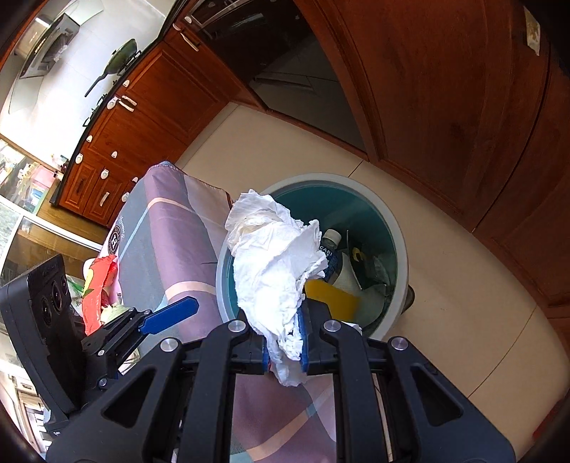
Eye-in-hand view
Which is more close to camera, the crumpled tissue at (274, 263) or the surface at (98, 181)?
[A] the crumpled tissue at (274, 263)
[B] the surface at (98, 181)
A

The surface at (238, 146) nearer to the lens than the surface at (448, 138)?
[A] No
[B] Yes
A

The surface at (260, 287) further away than the surface at (467, 201)?
[A] No
[B] Yes
A

Tell me how far into the scene the surface at (340, 267) sits, measured from the camera.
[A] 13.3 inches
[B] 3.3 inches
[C] 8.4 inches
[D] 5.3 inches
A

How far off is the surface at (247, 327) from whoever took this picture?
[A] 3.1 inches
[B] 6.5 inches
A

Kindly provide the distance between the surface at (247, 327) and the surface at (467, 201).
[A] 41.6 inches
[B] 28.4 inches
[C] 13.3 inches
[D] 19.4 inches
D

